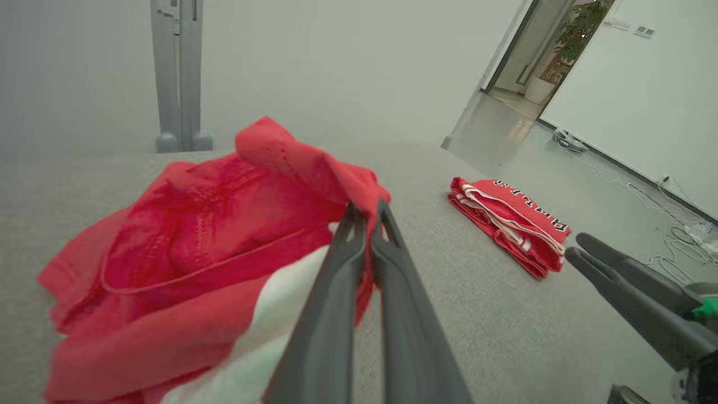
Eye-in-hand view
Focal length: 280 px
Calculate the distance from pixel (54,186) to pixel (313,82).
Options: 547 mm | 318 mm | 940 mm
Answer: 547 mm
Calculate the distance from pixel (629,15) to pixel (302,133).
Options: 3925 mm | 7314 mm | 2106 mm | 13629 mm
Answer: 3925 mm
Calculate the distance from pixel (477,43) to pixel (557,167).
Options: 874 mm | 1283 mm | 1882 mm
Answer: 1882 mm
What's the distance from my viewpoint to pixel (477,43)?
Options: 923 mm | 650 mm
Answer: 923 mm
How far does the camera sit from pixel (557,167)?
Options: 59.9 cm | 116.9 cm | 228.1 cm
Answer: 228.1 cm
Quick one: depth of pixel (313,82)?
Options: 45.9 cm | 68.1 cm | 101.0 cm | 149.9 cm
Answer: 68.1 cm
